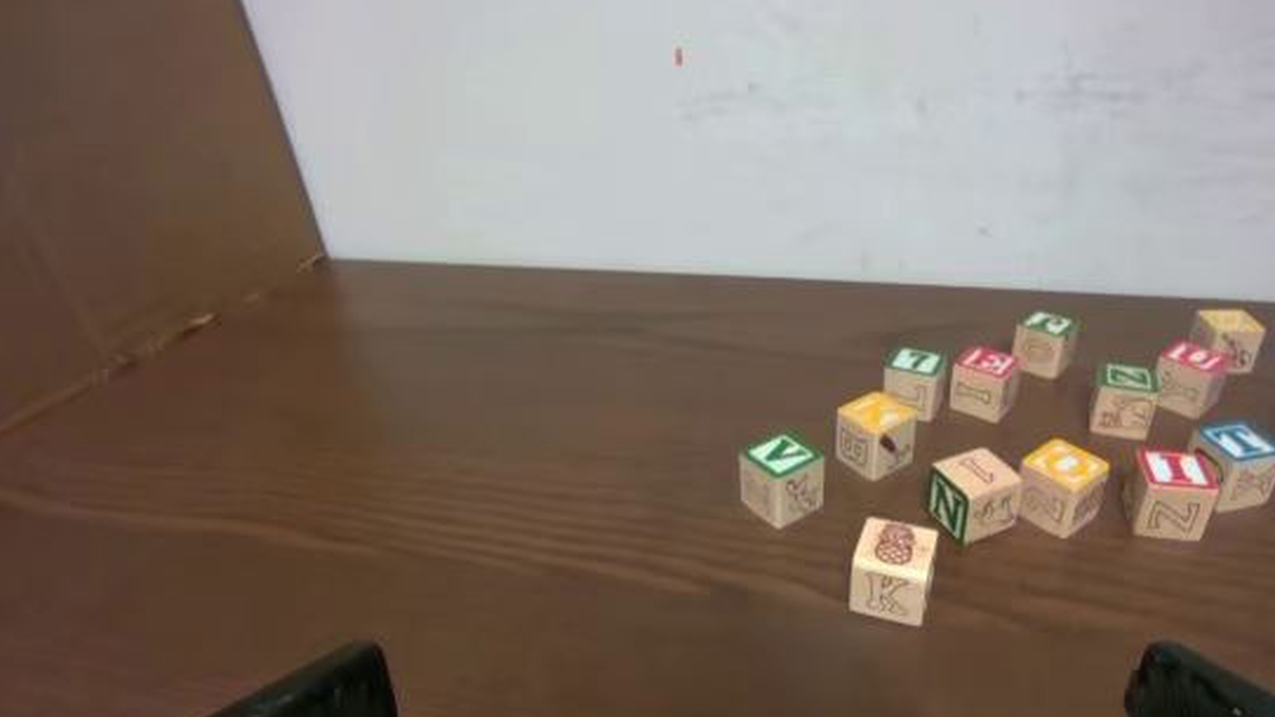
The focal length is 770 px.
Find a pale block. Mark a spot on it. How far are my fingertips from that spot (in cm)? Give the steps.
Where the fingertips would meet: pixel (745, 686), depth ≈ 9.5 cm
Pale block: pixel (975, 485), depth ≈ 34.1 cm
Forward = object depth - fingertip depth = 34.1 - 9.5 = 24.6 cm
Right of the fingertips ≈ 10.0 cm
Down from the fingertips ≈ -0.3 cm
Straight-line distance = √(forward² + right² + down²) = √(24.6² + 10.0² + (-0.3)²) = 26.6 cm
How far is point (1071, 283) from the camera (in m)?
0.588
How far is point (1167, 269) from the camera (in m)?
0.567
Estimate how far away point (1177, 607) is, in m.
0.317
